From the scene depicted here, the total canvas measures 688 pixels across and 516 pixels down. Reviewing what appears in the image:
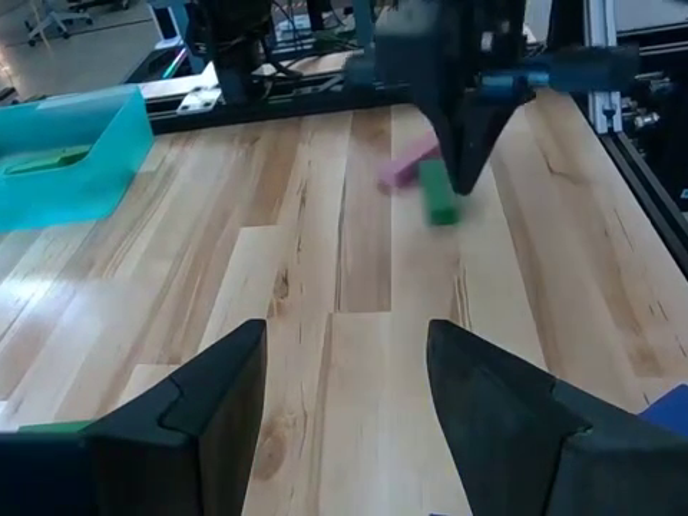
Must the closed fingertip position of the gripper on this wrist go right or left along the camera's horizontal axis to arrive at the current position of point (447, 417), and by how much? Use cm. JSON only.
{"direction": "right", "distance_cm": 1.9}

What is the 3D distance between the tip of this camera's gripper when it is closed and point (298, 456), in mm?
169

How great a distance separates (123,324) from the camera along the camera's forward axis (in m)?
0.343

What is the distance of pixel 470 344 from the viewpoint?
0.092 metres

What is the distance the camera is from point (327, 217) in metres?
0.402

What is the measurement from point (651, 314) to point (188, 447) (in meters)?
0.308

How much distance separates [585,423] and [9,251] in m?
0.527

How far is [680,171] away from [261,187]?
18.74 inches

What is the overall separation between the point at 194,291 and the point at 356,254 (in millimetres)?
131

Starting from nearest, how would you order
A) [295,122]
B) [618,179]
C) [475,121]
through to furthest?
[475,121], [618,179], [295,122]

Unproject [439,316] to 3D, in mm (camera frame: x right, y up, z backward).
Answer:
(62, -38, -308)

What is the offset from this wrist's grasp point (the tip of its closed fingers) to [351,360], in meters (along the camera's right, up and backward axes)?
(0.003, -0.044, -0.183)

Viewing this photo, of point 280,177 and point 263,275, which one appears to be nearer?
point 263,275

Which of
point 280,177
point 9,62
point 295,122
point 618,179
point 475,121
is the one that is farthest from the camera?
point 9,62

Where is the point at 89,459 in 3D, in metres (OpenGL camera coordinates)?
(-0.019, -0.015, -0.033)

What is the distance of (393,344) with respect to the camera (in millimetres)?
297

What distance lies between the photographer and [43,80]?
11.114 feet

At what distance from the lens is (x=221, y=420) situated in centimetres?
6.5

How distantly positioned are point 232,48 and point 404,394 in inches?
16.87

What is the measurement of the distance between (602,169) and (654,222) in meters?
0.068

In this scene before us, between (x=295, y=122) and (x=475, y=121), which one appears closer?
(x=475, y=121)

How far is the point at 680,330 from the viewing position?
0.909ft

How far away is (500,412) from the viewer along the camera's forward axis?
0.249ft

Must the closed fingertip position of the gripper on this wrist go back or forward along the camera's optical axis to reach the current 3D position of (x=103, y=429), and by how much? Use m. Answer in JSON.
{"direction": "back", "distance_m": 0.054}

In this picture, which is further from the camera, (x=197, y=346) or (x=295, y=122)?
(x=295, y=122)

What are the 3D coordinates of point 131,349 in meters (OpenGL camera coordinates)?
(-0.154, -0.066, -0.324)

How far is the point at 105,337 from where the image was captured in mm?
336
